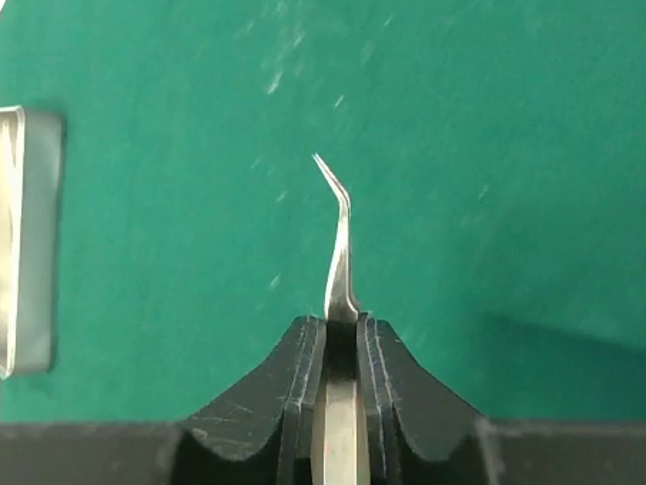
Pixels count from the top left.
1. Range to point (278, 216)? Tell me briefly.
Depth: 10 in.
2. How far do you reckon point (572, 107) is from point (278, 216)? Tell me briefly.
Roughly 5 in in a straight line.
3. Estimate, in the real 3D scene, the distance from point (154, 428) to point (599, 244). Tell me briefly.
About 6 in, straight-line.
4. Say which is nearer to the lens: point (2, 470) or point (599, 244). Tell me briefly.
point (2, 470)
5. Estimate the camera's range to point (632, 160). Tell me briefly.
6 in or so.
